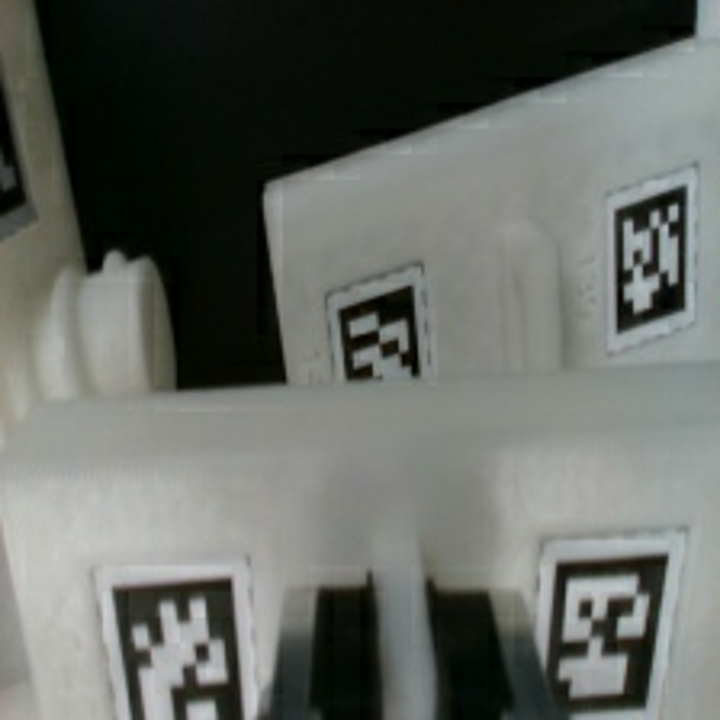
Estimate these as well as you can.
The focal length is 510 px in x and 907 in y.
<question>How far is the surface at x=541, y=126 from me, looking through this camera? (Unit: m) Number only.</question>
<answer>0.129</answer>
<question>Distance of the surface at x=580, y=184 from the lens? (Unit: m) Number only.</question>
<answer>0.132</answer>
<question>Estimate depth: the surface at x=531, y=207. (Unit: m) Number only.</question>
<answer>0.132</answer>
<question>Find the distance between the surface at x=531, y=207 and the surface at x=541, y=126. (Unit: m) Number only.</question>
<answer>0.011</answer>
